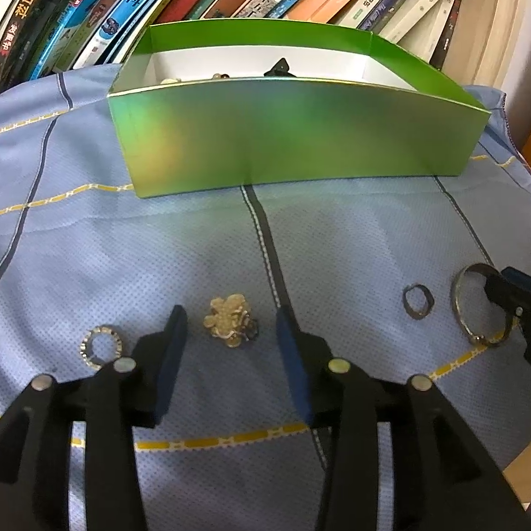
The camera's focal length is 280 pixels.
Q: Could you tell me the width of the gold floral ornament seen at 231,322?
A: about 2.0 centimeters
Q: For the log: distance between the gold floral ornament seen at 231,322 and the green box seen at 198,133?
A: about 9.6 centimeters
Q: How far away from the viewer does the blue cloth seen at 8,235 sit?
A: about 15.9 centimeters
